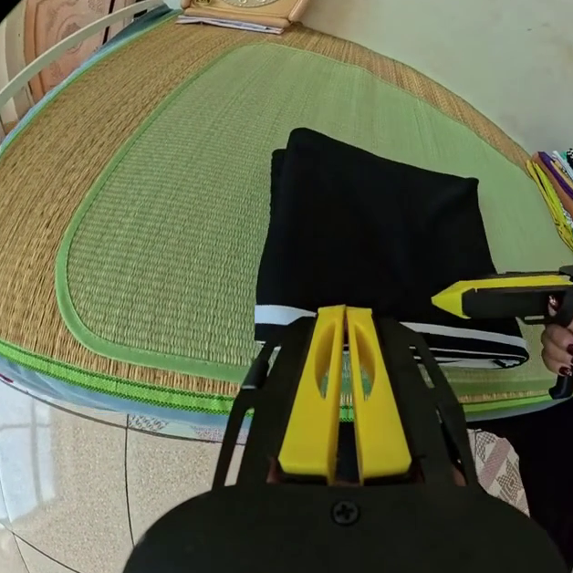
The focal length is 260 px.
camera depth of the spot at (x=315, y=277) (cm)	24
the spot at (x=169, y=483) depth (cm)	65
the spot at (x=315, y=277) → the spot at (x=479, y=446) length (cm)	131
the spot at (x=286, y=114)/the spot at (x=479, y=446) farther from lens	spot at (x=479, y=446)
